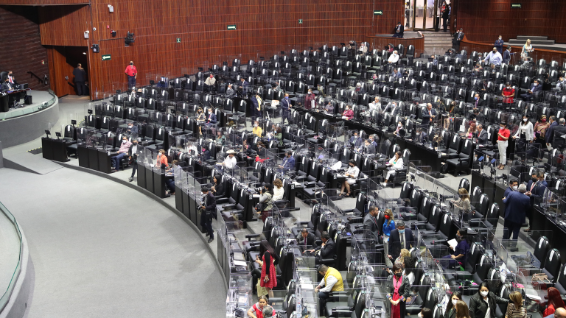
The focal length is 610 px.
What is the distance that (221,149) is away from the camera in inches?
623

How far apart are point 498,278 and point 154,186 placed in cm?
925

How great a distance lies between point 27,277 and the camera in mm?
11039

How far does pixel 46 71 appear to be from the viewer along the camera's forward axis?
24219 mm

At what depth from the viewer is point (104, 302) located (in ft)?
35.3

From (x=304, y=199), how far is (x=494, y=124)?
5714 millimetres

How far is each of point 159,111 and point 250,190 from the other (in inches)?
324

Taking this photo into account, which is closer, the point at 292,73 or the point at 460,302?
the point at 460,302

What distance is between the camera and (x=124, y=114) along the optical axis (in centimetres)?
2009

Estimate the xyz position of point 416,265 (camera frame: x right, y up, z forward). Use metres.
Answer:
(2.04, -1.62, 9.25)

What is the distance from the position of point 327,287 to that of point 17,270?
17.8ft

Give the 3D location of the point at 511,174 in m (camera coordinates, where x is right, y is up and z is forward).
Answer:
(4.71, -0.33, 12.48)

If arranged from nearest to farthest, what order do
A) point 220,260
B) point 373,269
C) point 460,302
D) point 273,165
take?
1. point 460,302
2. point 373,269
3. point 220,260
4. point 273,165

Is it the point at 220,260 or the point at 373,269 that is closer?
the point at 373,269

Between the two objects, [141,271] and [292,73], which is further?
[292,73]

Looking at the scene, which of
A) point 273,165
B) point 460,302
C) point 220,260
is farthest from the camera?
point 273,165

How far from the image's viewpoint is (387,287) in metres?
8.85

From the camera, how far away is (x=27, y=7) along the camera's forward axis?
74.7 feet

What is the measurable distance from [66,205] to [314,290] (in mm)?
8490

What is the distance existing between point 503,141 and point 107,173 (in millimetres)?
10511

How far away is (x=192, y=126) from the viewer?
1833 cm

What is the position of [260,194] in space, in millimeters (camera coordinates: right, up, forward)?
(-485, -771, 13086)

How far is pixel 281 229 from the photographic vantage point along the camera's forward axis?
1080cm
